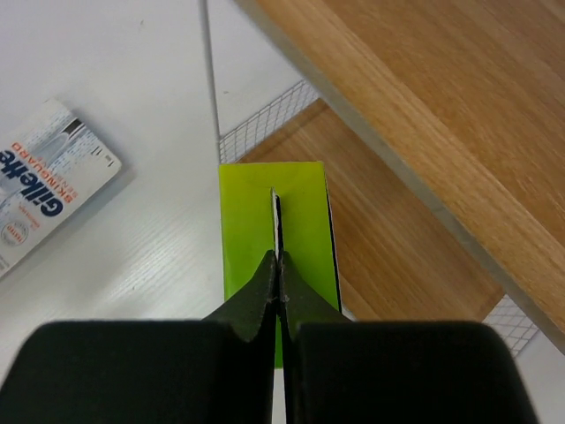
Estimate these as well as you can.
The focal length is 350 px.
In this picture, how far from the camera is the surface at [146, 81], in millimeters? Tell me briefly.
The surface at [146, 81] appears at a camera distance of 380 mm.

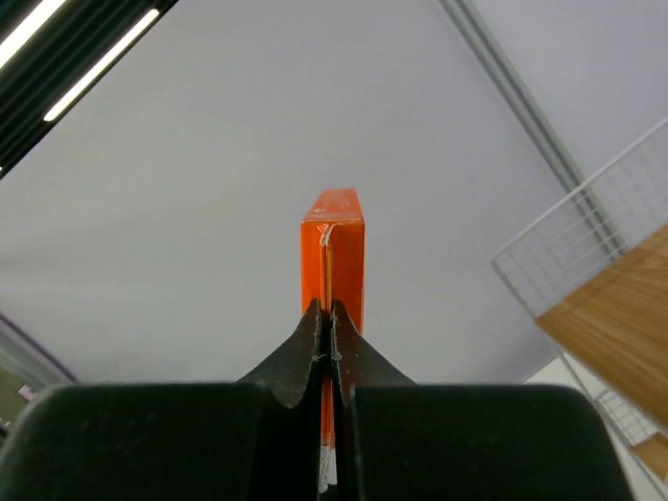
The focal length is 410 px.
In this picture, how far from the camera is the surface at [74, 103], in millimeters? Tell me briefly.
The surface at [74, 103] appears at a camera distance of 658 mm.

